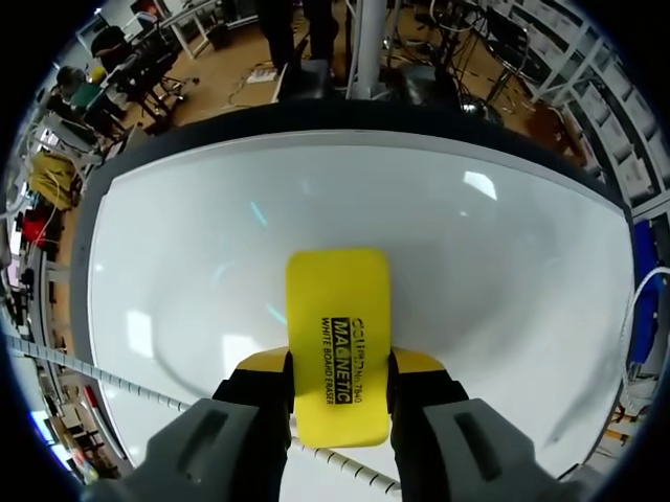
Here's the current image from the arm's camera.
Measured from the camera, the point at (x=510, y=345) is 11.6cm away.
Relative to the camera, the point at (x=194, y=249) sits at a depth of 13.7cm.
Along the camera's viewing axis, the point at (x=317, y=142) is 14.7cm out.
Measured from the camera, the point at (x=463, y=257) is 12.9cm away.
The distance between the camera and the point at (x=305, y=324) comes out to 9.0cm.
From the lens, the point at (x=370, y=270) is about 9.6cm away.
